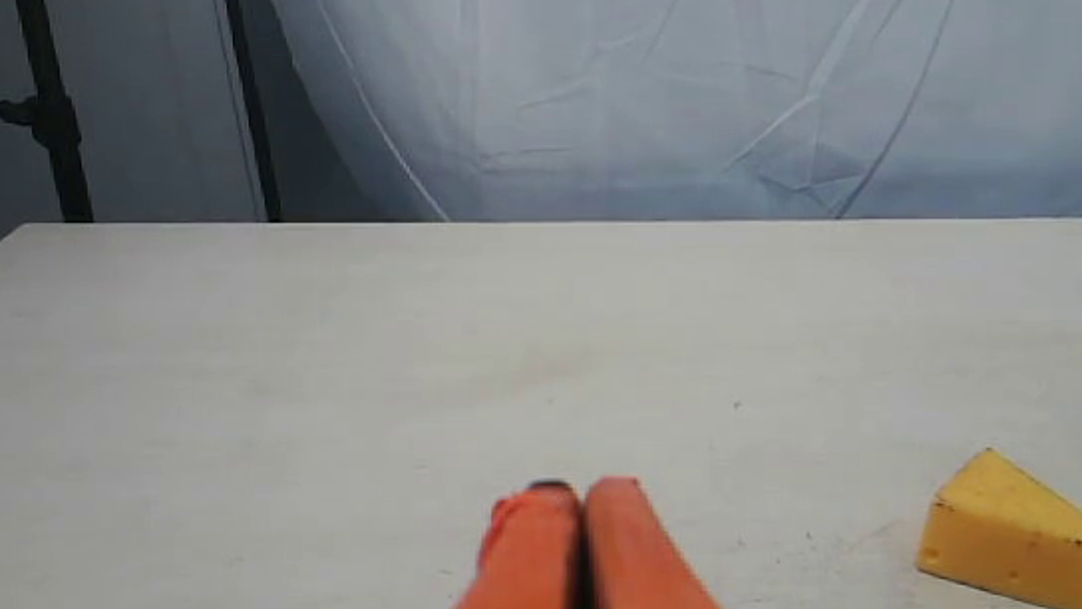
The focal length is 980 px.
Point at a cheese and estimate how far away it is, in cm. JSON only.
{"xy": [1025, 538], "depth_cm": 35.6}
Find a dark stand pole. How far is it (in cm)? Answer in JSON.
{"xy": [36, 62], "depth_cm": 71.2}
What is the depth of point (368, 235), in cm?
65.9
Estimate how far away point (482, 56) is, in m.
0.685
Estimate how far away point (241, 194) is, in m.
0.861
